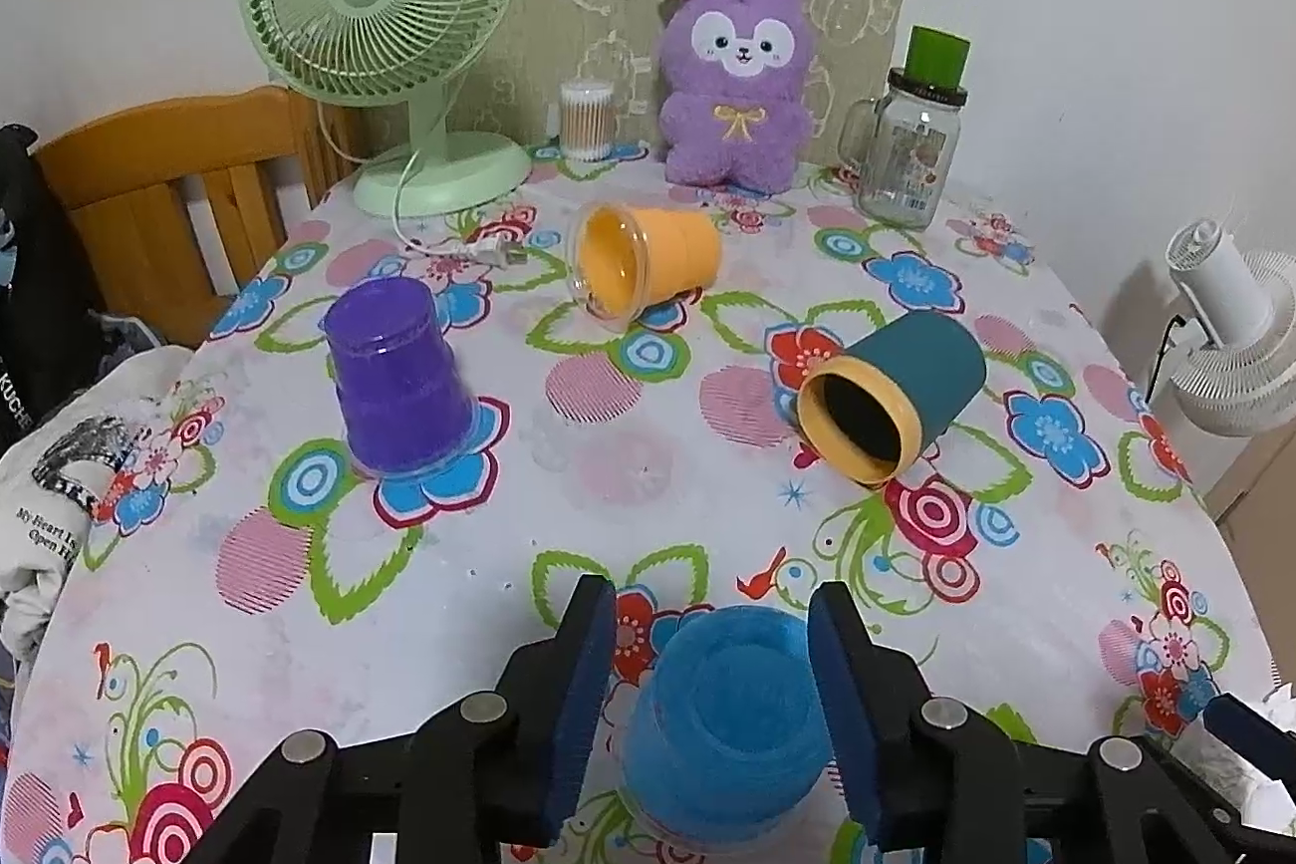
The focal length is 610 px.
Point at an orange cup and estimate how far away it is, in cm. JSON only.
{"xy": [648, 262], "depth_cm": 33.7}
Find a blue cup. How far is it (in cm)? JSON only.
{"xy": [725, 743], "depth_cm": 12.7}
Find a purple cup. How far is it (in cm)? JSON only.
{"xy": [403, 398], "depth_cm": 25.3}
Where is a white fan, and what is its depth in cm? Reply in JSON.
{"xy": [1211, 380], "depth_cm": 58.0}
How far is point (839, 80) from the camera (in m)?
0.556
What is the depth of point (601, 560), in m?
0.263
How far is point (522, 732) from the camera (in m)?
0.075
